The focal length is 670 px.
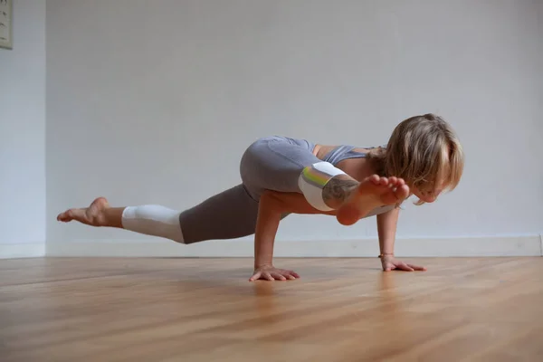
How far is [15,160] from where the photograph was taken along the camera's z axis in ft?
13.3

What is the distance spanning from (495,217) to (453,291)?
179cm

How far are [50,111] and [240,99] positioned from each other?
135 centimetres

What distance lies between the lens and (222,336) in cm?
93

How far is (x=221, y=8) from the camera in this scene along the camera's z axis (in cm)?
379

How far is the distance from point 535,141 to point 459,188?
405 millimetres

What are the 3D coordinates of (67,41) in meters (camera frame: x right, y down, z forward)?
(-1.30, -0.89, 4.25)

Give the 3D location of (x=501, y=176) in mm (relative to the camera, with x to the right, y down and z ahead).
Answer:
(1086, -23, 3154)

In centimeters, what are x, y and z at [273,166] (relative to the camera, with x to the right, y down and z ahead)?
(1, -4, 180)

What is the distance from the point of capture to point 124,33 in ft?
13.3

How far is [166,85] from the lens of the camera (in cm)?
392

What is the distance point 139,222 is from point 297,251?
1.27 metres

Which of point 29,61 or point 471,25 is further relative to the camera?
point 29,61

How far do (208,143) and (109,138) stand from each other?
70 centimetres

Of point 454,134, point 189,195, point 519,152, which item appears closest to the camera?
point 454,134

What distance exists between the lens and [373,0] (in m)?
3.42

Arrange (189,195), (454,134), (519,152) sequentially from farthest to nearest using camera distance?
1. (189,195)
2. (519,152)
3. (454,134)

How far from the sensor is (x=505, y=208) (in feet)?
10.3

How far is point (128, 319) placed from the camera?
1.13m

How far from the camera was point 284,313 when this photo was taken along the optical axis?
1.17 m

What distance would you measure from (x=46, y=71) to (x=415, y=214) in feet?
8.26

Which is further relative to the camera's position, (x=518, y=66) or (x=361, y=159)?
(x=518, y=66)

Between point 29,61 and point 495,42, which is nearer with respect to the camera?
point 495,42
